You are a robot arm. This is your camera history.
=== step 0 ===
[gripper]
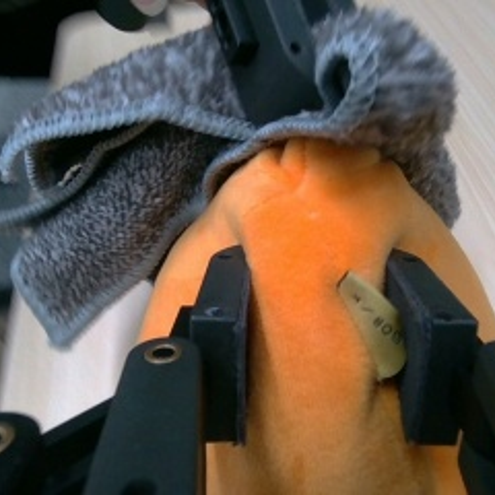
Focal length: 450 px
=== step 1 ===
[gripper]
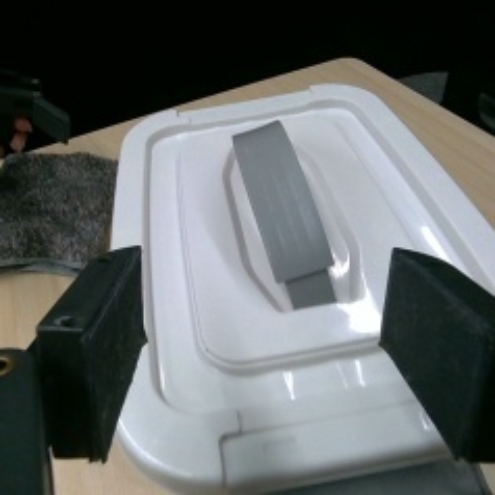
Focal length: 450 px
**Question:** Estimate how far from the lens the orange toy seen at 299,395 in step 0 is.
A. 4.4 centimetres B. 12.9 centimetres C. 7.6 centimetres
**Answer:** C

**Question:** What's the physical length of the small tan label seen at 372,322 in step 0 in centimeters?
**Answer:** 1.8 centimetres

